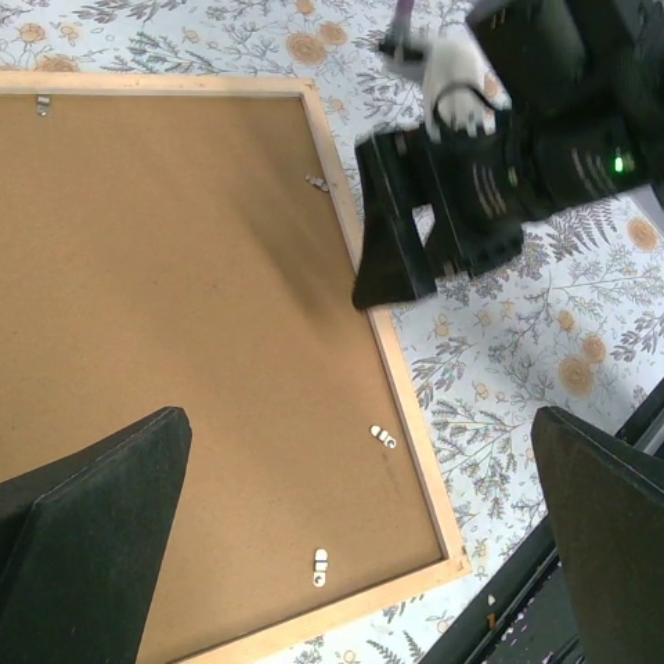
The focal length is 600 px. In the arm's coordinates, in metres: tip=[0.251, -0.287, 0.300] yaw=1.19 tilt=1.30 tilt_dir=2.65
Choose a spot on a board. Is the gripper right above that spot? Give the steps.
Board: at (101, 277)
Going straight down, the gripper lands at: (206, 522)
Error right in the picture ≈ -0.091 m
Error up in the picture ≈ 0.163 m
Picture right, in the arm's axes = (cos(yaw), sin(yaw)) = (cos(1.19), sin(1.19)) = (0.372, 0.928)
Picture up, in the arm's axes = (-sin(yaw), cos(yaw)) = (-0.928, 0.372)
Move = error right * picture right + error up * picture up = -0.091 * (0.372, 0.928) + 0.163 * (-0.928, 0.372) = (-0.185, -0.024) m
Target = tip + move = (0.251, -0.287) + (-0.185, -0.024) = (0.066, -0.311) m
Length of the move = sqrt((-0.185)^2 + (-0.024)^2) = 0.187 m
Lined up (within 0.02 m)? 0.187 >= 0.02, so no
